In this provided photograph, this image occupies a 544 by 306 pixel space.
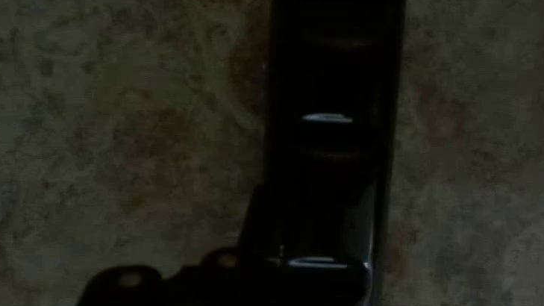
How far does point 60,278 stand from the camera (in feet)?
0.72

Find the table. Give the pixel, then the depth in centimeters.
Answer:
[33, 123], 20.9 centimeters

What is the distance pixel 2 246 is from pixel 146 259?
53mm

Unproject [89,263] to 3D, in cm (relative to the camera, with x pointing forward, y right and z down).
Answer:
(21.7, -6.8, 4.2)

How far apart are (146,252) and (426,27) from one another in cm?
13.5

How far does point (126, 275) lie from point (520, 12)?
162 mm

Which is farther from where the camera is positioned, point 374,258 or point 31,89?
point 31,89

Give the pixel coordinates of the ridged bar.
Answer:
(335, 85)

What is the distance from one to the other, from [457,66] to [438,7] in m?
0.02

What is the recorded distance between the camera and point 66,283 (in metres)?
0.22

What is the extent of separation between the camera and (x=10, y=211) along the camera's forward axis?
21.5 centimetres

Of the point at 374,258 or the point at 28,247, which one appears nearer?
the point at 374,258

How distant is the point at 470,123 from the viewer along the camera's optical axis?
20.0 cm

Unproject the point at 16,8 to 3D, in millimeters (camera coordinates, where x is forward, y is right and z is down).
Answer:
(204, -90, -52)

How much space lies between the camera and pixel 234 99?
20.3 cm

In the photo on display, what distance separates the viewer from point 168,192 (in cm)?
21.1

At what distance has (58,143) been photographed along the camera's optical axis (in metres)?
0.21

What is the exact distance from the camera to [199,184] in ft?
0.69
